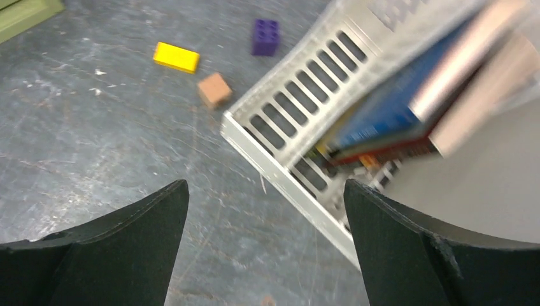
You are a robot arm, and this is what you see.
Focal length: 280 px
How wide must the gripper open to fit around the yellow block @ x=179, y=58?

About 0.027 m.

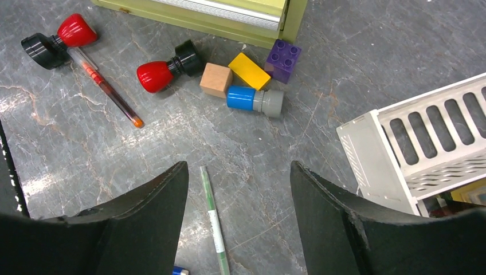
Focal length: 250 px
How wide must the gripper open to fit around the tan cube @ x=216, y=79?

About 0.033 m.

